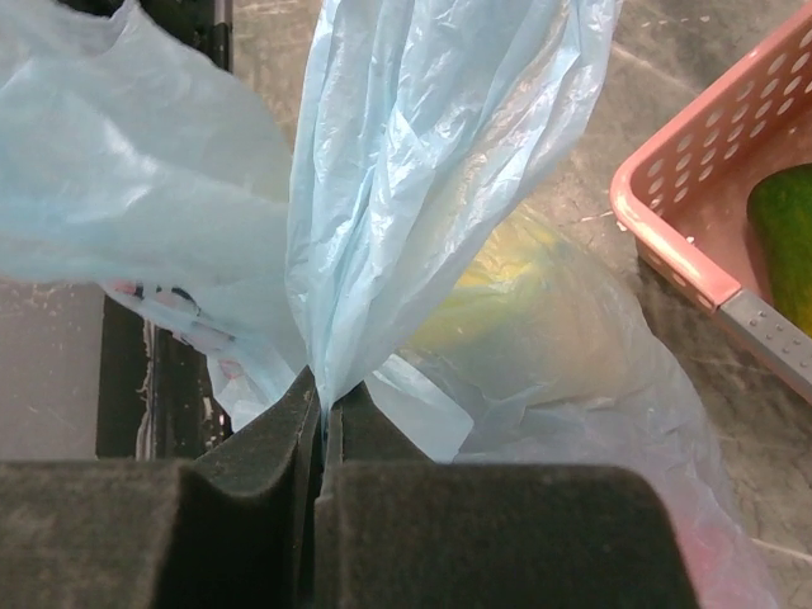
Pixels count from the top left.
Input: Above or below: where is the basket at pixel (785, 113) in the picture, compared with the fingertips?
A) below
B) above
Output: B
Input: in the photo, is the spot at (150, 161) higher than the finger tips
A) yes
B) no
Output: A
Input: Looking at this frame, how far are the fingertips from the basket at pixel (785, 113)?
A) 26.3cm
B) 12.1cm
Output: A
